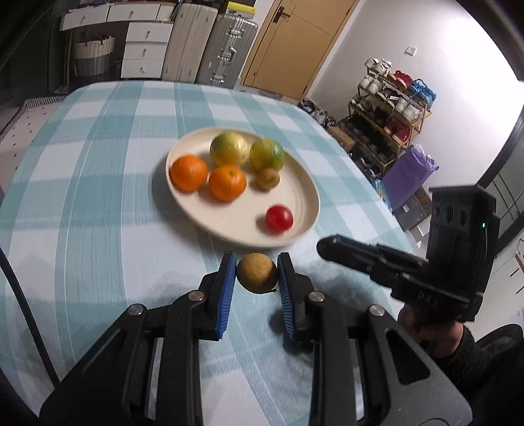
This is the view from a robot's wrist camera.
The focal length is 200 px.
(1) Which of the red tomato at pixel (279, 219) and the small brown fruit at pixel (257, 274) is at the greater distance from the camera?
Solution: red tomato
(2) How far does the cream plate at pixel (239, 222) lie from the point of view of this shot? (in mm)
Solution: 218
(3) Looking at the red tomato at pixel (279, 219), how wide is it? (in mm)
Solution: 30
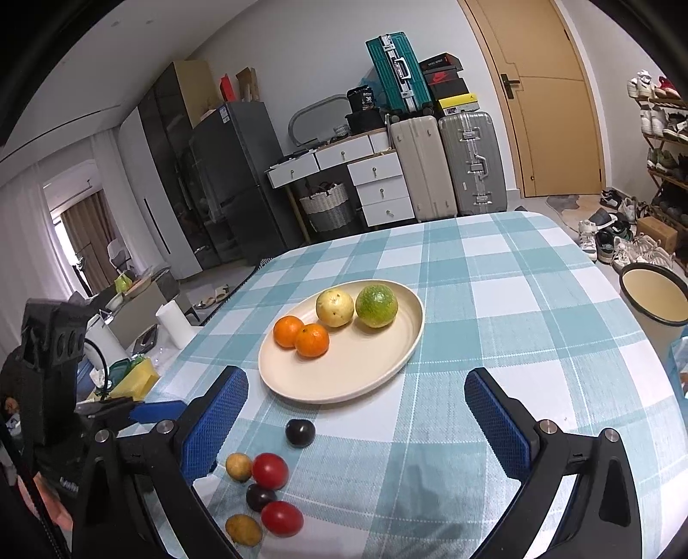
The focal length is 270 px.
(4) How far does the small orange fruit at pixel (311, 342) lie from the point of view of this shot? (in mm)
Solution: 281
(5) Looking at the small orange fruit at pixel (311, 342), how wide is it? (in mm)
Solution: 38
